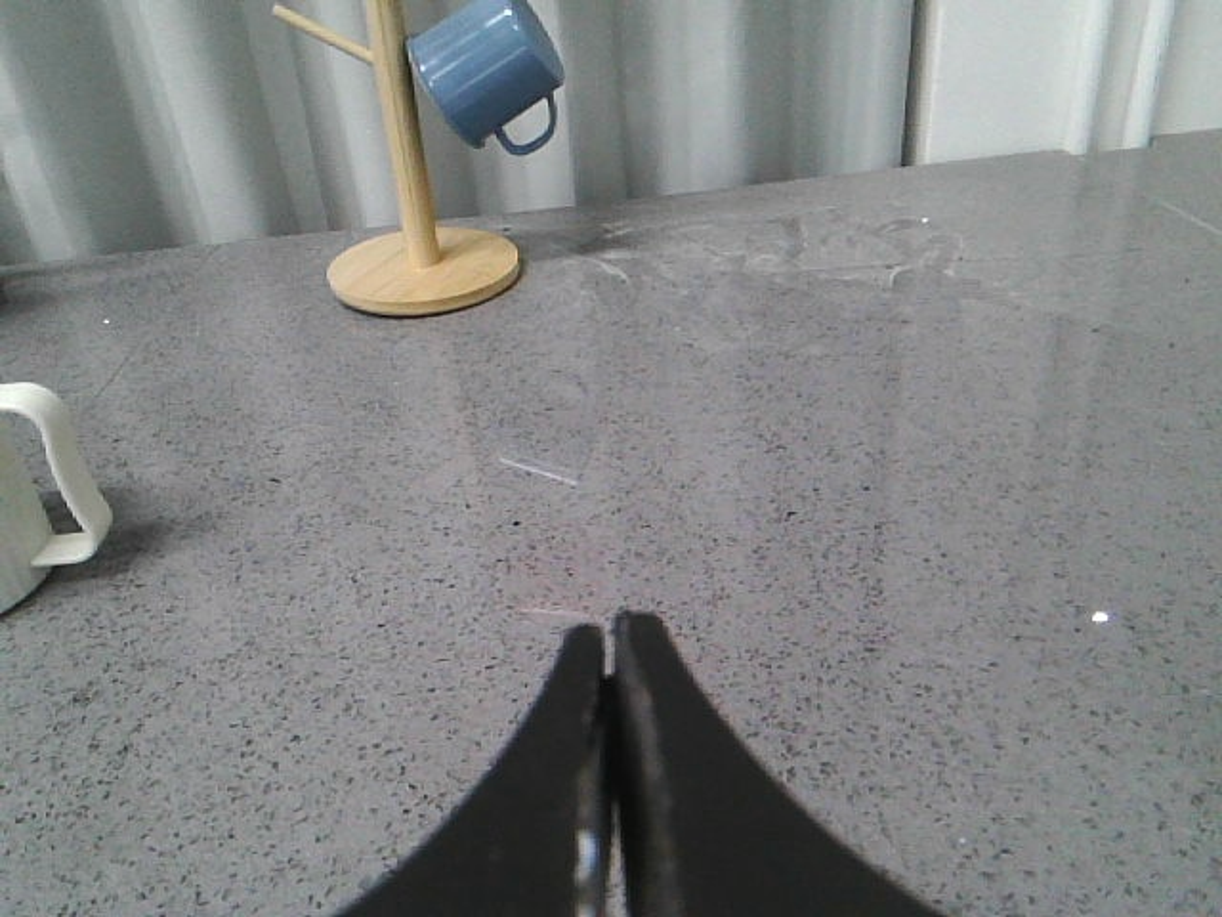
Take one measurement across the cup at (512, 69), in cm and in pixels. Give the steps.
Real size ≈ 7.6 cm
Edge pixels: (441, 111), (552, 47)
Size in the image = sqrt((552 - 441)^2 + (111 - 47)^2) = 128 px
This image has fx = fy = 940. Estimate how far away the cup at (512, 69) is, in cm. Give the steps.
Depth = focal length * real size / size in the image = 940 * 7.6 / 128 = 55.8 cm
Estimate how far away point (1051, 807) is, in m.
0.264
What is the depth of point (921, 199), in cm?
69.4
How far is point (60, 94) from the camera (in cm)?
67.6
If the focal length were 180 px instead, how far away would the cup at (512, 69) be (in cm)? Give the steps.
Depth = focal length * real size / size in the image = 180 * 7.6 / 128 = 10.7 cm
